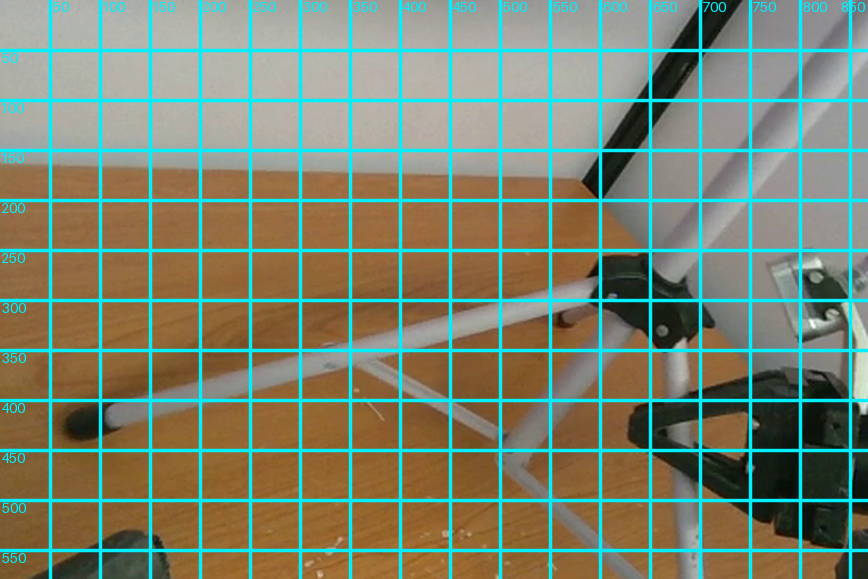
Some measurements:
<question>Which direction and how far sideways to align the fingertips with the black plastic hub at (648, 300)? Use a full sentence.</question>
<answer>I need to move sideways to line up with the black plastic hub at (648, 300), and the move is 7.5 centimeters right.</answer>
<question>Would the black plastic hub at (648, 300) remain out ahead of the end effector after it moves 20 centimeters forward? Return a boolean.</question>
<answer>True</answer>
